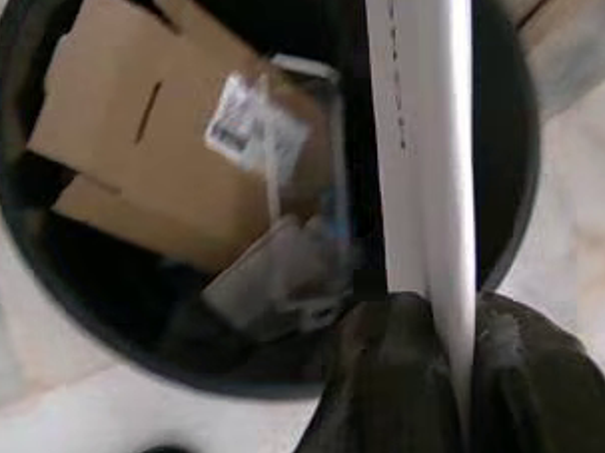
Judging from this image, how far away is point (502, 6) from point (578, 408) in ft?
1.415

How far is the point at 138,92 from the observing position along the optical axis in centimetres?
49.7

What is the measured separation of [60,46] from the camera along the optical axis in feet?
1.470

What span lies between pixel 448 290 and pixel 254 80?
502mm

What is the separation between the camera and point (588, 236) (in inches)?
30.23

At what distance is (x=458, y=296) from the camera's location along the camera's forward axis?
0.268 ft

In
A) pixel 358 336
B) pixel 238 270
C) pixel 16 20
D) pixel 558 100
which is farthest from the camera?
pixel 558 100

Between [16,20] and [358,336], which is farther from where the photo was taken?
[16,20]

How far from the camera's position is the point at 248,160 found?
1.902 feet

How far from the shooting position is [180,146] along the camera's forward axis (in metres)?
0.531

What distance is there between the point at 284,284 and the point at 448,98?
527 mm

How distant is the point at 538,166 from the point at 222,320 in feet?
0.843

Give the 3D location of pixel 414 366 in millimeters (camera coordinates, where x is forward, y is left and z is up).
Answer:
(72, -10, -12)

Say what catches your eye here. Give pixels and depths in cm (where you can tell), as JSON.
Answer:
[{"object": "black rubbish bin", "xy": [26, 218], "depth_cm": 42.3}, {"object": "long flat white strip", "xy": [420, 52]}]

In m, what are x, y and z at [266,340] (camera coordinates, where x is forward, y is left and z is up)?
(0.596, 0.027, -0.084)

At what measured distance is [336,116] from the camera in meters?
0.620

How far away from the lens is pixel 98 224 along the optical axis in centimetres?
49.5

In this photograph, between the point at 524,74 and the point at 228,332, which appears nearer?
the point at 524,74
